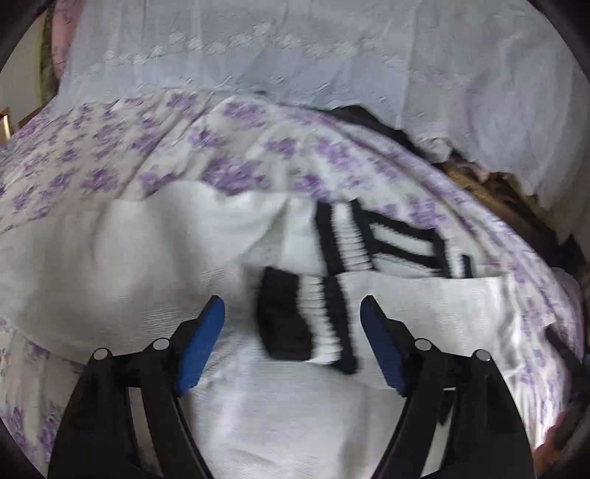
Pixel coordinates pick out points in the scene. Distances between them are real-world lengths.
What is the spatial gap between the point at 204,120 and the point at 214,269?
25.7 centimetres

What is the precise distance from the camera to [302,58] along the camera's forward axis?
36.6 centimetres

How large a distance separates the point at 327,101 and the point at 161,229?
1.495 feet

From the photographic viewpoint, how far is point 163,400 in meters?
0.047

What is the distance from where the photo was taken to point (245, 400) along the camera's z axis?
92mm

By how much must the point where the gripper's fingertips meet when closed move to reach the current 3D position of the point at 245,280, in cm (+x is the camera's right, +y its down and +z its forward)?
(-2.8, -1.2, 0.3)

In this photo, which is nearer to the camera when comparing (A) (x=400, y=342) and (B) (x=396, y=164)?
(A) (x=400, y=342)

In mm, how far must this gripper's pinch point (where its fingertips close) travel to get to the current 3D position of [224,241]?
57

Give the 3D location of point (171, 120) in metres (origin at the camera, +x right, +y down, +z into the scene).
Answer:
(-0.191, -0.192, 0.285)

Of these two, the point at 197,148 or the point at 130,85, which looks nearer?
the point at 197,148

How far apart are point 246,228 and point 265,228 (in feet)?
0.050

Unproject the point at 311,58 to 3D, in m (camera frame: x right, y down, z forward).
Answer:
(0.041, -0.390, 0.364)

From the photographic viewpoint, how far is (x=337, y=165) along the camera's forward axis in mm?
286

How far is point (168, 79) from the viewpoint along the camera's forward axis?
0.385 metres

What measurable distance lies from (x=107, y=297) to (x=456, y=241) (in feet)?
1.262

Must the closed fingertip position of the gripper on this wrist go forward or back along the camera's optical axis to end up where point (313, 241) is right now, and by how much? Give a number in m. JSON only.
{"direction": "forward", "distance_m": 0.050}

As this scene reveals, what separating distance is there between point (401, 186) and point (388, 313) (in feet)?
0.718

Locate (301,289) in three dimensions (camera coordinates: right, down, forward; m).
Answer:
(0.006, 0.027, 0.130)

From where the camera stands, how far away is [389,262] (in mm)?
203

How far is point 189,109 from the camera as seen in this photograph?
0.303 metres

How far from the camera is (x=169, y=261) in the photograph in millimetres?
129

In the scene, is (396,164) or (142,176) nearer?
(142,176)

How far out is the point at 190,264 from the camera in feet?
0.422

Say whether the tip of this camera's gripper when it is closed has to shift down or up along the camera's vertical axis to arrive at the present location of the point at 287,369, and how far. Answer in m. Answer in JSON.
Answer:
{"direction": "down", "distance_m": 0.035}

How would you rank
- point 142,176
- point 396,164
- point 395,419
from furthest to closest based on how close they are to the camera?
point 396,164 > point 142,176 > point 395,419

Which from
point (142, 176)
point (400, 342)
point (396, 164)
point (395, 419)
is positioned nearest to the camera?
point (400, 342)

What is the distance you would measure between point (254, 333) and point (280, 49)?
1.703ft
